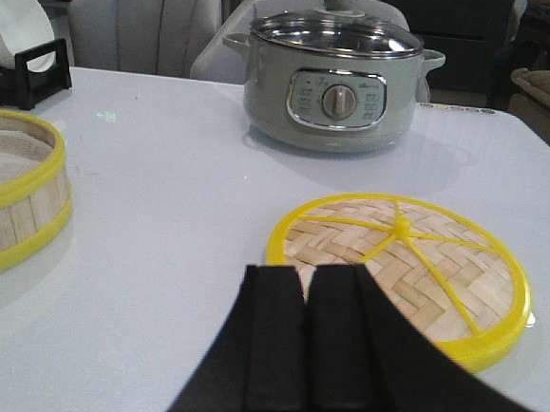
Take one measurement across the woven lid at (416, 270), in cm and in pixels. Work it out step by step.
Real span ≈ 21.4 cm
Opposite edges: (291, 212), (526, 321)
Apparent span = √((526 − 291)² + (321 − 212)²) = 259 px
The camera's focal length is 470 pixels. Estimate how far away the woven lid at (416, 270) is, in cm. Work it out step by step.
Depth = focal length × real span ÷ apparent span = 470 × 21.4 ÷ 259 = 38.8 cm
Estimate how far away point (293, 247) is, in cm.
39.4
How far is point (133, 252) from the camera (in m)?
0.40
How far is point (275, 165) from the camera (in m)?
0.58
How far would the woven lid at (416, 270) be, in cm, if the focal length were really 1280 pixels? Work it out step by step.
Depth = focal length × real span ÷ apparent span = 1280 × 21.4 ÷ 259 = 105.8 cm
